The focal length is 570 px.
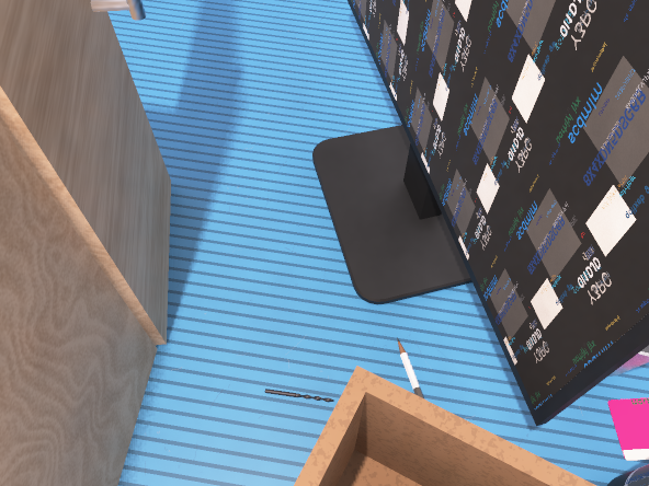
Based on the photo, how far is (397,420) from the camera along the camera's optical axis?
1.198ft

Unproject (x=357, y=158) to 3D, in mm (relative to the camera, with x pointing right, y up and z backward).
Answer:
(39, 98, -655)

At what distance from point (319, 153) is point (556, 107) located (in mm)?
383

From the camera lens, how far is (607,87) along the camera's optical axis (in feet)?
0.840

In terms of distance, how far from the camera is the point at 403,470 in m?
0.463

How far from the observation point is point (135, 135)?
50.9 cm

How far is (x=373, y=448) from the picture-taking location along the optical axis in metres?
0.455

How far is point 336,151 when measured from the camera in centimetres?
66.0

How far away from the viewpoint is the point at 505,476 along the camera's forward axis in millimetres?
346

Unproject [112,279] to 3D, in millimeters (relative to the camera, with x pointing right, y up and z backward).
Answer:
(-158, -27, -432)

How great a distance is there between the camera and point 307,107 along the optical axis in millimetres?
710

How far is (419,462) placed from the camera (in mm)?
420

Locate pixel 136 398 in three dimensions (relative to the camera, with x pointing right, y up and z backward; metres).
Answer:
(-0.164, -0.137, -0.504)

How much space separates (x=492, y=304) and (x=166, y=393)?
30.1 centimetres
